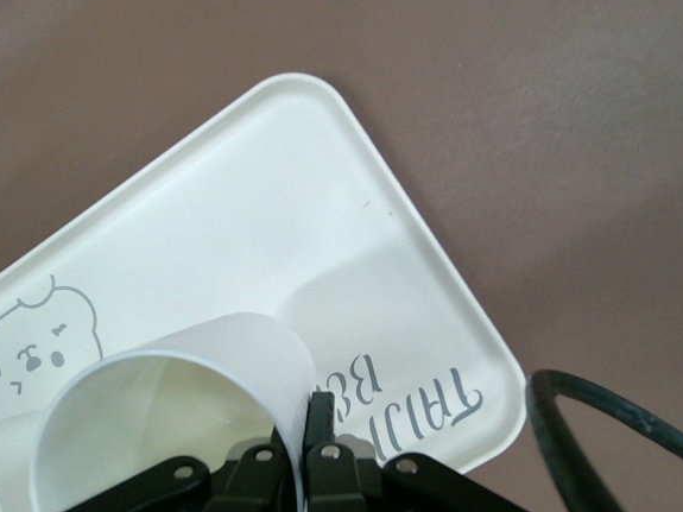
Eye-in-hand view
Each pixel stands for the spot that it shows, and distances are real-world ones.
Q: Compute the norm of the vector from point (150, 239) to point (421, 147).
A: approx. 16.1 cm
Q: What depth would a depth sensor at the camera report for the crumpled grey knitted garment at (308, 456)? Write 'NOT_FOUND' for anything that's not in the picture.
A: NOT_FOUND
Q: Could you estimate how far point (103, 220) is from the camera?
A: approx. 26.5 cm
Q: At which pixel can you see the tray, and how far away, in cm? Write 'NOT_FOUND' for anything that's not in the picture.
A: (253, 222), 25.3 cm
